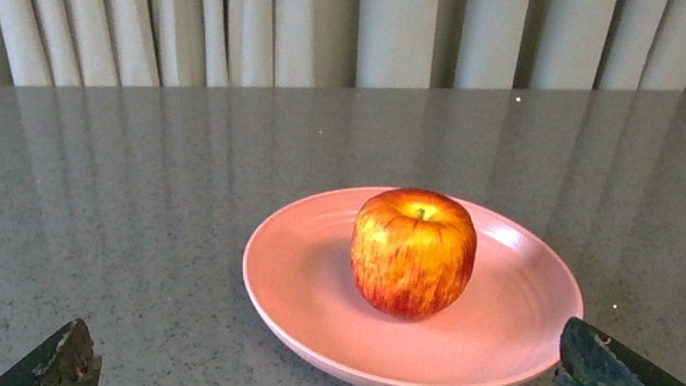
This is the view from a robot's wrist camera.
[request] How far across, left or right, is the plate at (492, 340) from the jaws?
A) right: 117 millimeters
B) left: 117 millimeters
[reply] A) right: 117 millimeters
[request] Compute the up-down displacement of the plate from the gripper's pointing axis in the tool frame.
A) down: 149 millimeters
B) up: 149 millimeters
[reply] A) down: 149 millimeters
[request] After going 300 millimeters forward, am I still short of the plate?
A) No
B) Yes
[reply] A) No
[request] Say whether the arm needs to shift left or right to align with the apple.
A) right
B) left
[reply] A) right
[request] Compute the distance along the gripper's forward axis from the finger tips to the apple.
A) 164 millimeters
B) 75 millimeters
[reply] A) 164 millimeters
